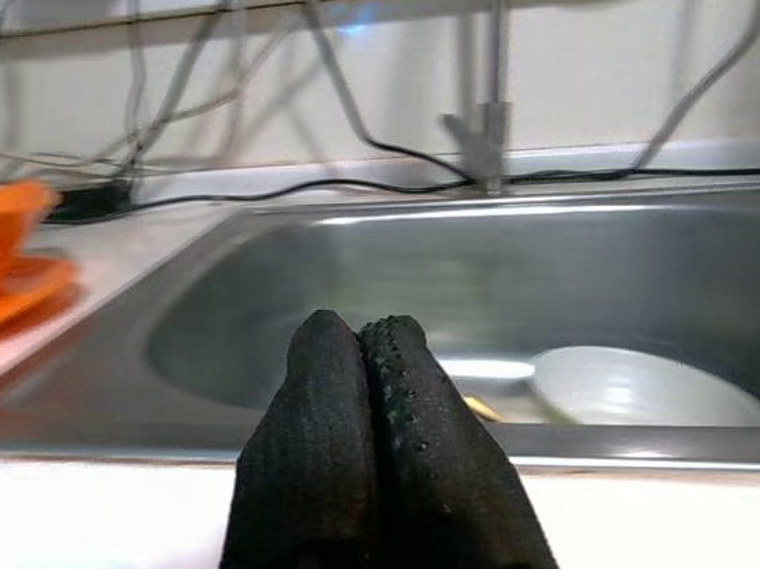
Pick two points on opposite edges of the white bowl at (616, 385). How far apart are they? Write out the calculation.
Real size ≈ 16.5 cm
Edges: (531, 384), (737, 387)
Size in pixels = √((737 − 531)² + (387 − 384)²) = 206 px
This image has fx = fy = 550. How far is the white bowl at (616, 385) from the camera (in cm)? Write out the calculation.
Depth = focal length × real size / size in pixels = 550 × 16.5 / 206 = 44.1 cm
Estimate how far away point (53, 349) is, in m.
0.280
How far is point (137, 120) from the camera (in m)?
0.620
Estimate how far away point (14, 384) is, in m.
0.245
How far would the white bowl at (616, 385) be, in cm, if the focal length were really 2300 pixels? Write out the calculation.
Depth = focal length × real size / size in pixels = 2300 × 16.5 / 206 = 184.2 cm
